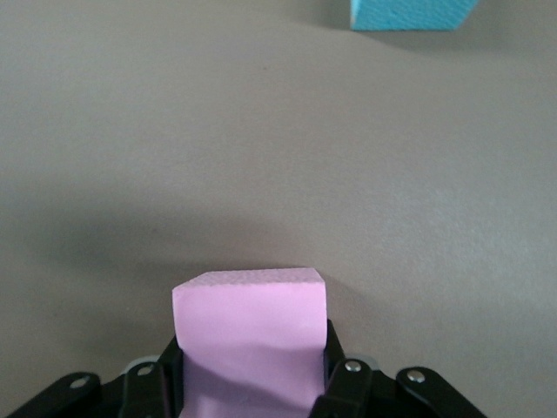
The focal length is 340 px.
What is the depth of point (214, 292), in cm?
12.4
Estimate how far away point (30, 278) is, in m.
0.195
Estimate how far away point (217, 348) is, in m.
0.123
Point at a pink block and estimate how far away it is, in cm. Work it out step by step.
Position in the image: (252, 326)
Endpoints: (178, 343), (325, 343)
Apparent size = 325 - 178 = 147 px
Actual size: about 5.6 cm
Depth = focal length * actual size / apparent size = 340 * 5.6 / 147 = 13.0 cm
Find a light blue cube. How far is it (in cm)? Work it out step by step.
Position in the image: (370, 15)
Endpoints: (351, 15), (467, 15)
Apparent size = 467 - 351 = 116 px
Actual size: about 6.1 cm
Depth = focal length * actual size / apparent size = 340 * 6.1 / 116 = 17.9 cm
